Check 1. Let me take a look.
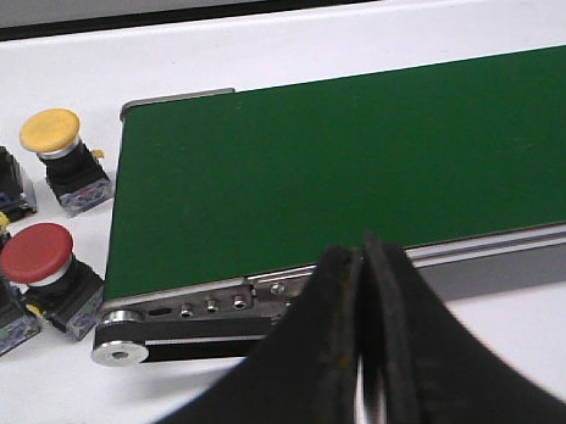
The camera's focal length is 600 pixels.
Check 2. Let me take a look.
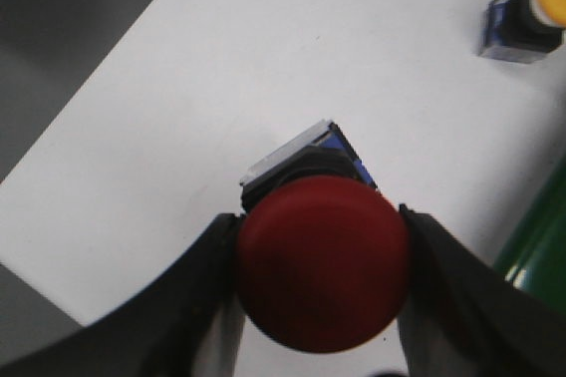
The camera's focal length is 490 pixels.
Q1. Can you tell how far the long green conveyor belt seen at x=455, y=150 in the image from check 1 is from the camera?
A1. About 389 millimetres.

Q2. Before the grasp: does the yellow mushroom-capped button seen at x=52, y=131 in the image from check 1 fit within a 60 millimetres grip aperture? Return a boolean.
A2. True

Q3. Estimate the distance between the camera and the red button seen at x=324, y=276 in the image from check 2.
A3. Estimated at 102 millimetres.

